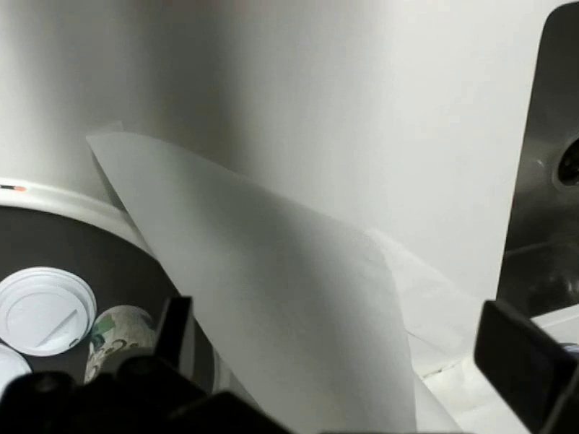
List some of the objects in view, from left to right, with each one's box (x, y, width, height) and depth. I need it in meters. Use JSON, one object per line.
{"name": "patterned paper cup", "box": [84, 305, 72, 78], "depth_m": 0.462}
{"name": "white paper sheet", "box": [368, 230, 115, 146], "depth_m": 0.643}

